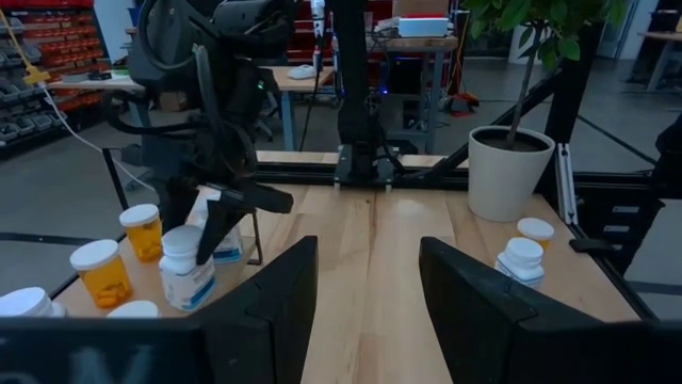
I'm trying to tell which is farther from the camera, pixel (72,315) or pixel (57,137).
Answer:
pixel (57,137)
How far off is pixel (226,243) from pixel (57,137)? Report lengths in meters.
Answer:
4.4
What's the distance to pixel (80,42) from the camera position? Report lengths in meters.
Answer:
4.0
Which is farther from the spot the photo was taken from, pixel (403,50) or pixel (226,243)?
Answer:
pixel (403,50)
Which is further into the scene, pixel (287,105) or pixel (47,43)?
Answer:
pixel (47,43)
